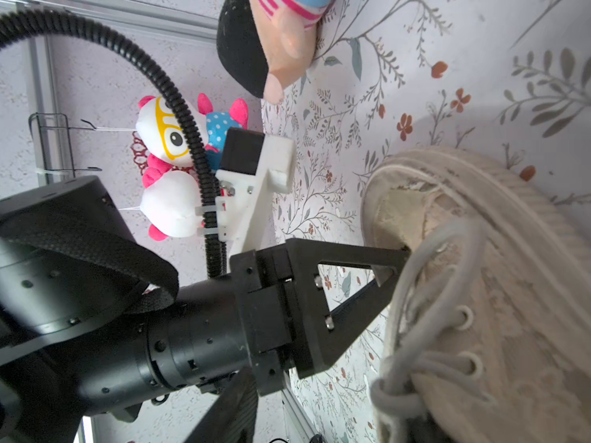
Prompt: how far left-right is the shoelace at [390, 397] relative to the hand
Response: Right 0.019 meters

